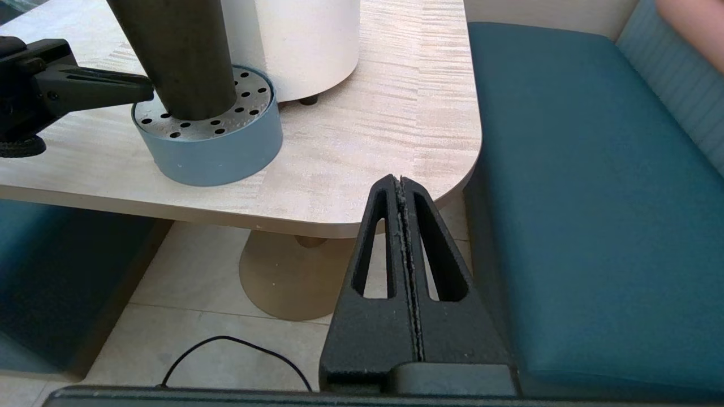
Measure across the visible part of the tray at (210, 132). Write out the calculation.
Physical size: about 11.4 cm
Endpoints: (152, 156), (278, 106)
Apparent size = sqrt((278 - 152)^2 + (156 - 106)^2) = 136 px
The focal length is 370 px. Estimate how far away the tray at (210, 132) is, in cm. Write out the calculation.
Distance = focal length * physical size / apparent size = 370 * 11.4 / 136 = 31.0 cm
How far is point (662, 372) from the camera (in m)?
0.531
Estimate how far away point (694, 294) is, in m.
0.608
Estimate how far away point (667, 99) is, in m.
1.032
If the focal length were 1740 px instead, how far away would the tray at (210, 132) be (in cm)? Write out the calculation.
Distance = focal length * physical size / apparent size = 1740 * 11.4 / 136 = 145.9 cm
